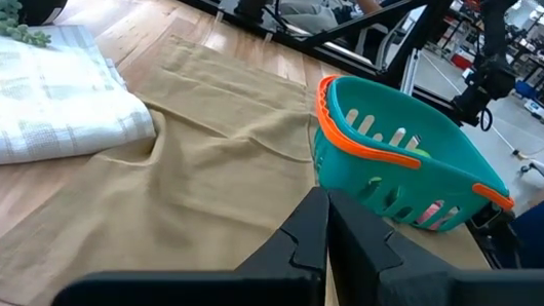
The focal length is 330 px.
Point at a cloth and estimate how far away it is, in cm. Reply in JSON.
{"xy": [56, 109], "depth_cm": 27.3}
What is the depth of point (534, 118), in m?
5.033
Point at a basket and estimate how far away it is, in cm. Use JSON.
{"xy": [398, 157], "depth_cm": 30.6}
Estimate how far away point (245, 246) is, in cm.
27.5
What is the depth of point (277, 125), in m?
0.439
